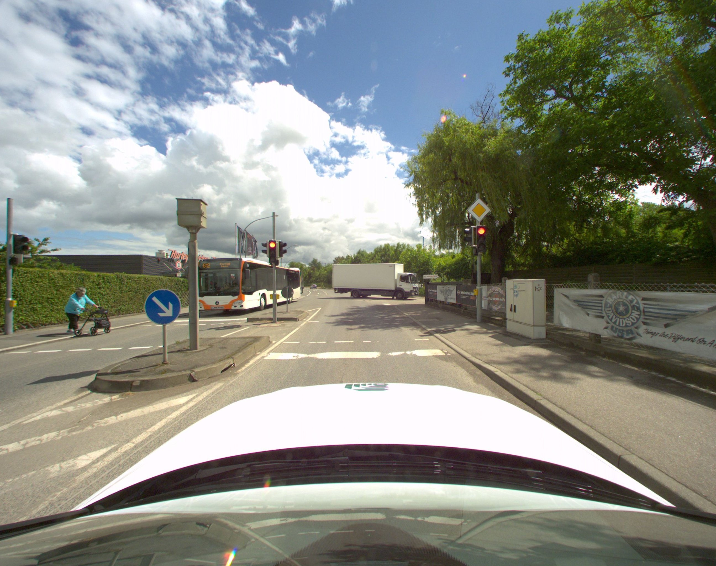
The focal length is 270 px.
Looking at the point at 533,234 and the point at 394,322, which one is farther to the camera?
the point at 533,234

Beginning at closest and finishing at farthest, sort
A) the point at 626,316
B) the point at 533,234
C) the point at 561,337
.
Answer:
the point at 626,316 < the point at 561,337 < the point at 533,234

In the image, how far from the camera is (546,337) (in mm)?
6097

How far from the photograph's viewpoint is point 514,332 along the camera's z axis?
680 cm

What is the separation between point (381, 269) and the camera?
26.5 metres

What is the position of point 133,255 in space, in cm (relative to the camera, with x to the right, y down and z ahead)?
(-2107, -236, 2457)

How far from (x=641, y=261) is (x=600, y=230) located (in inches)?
225

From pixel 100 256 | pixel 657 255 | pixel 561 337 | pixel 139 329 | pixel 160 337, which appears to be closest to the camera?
pixel 561 337

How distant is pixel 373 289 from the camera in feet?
91.7

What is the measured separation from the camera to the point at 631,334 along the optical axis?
424 centimetres

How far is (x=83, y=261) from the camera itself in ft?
81.0

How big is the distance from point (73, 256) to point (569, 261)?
41042mm

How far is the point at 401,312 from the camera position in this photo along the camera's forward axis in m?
13.3

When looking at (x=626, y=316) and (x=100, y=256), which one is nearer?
(x=626, y=316)

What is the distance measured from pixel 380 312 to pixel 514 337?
25.2 feet

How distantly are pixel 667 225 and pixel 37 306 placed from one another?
26599 mm

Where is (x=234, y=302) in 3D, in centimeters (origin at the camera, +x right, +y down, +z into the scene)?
(-653, 107, 1360)

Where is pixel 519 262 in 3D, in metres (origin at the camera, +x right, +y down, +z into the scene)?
(11.99, -1.45, 20.55)

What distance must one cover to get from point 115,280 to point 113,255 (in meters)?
17.0

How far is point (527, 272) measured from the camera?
749 inches

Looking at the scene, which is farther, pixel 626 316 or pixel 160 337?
pixel 160 337

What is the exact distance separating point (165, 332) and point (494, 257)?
64.8 ft

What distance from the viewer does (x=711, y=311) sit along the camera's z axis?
3.29 m
